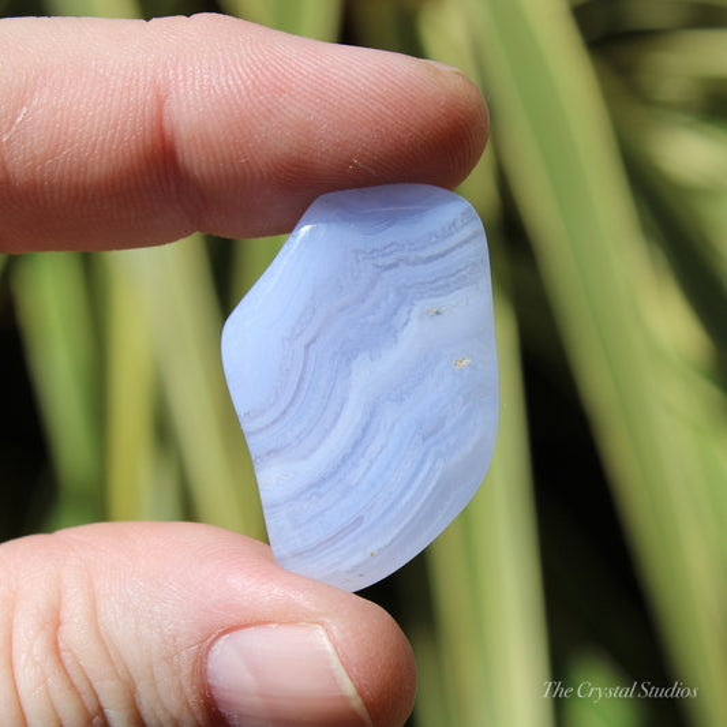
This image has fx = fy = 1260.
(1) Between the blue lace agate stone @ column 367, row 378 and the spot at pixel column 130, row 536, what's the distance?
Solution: Approximately 26 mm
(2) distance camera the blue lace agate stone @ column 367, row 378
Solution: Approximately 105 mm
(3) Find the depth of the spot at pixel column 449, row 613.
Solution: Approximately 137 mm
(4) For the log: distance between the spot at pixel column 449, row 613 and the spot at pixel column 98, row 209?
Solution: Approximately 57 mm
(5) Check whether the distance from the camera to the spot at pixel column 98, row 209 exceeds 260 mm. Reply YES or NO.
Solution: NO
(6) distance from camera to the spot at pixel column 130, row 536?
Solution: Approximately 111 mm
